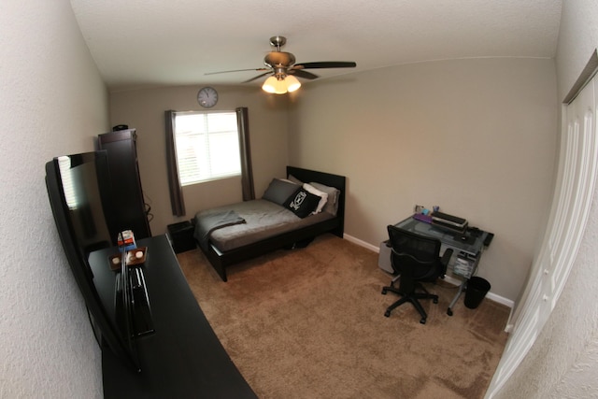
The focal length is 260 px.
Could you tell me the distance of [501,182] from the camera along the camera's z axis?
2564 mm

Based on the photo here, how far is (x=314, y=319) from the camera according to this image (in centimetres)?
261

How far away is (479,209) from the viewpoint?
2748mm

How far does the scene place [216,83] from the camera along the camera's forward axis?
13.2ft

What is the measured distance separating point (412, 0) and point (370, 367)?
8.26 feet

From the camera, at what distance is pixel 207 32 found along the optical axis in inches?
67.2

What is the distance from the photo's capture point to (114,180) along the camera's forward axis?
7.46 ft

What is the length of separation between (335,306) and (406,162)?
1.96m

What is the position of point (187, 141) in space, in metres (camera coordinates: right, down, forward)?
(-1.80, -0.93, 4.15)

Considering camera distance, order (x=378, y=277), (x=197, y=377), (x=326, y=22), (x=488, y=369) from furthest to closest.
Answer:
(x=378, y=277) → (x=488, y=369) → (x=326, y=22) → (x=197, y=377)

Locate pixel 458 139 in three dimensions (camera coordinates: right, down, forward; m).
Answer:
(1.72, -0.65, 2.78)

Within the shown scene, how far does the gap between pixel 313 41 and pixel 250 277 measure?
2671 mm

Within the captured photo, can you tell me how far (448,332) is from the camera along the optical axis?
7.93ft

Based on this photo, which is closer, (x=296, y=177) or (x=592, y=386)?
(x=592, y=386)

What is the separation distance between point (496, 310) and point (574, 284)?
2.41 meters

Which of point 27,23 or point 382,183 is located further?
point 382,183

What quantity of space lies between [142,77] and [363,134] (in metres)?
2.81

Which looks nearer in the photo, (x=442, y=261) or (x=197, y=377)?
(x=197, y=377)

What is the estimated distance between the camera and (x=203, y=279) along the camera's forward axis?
3281mm

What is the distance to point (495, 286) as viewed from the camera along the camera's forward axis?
2783mm

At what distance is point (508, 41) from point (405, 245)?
69.1 inches

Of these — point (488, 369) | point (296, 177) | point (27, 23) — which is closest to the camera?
point (27, 23)

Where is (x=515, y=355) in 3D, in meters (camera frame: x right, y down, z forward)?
(1.30, 0.94, 1.54)
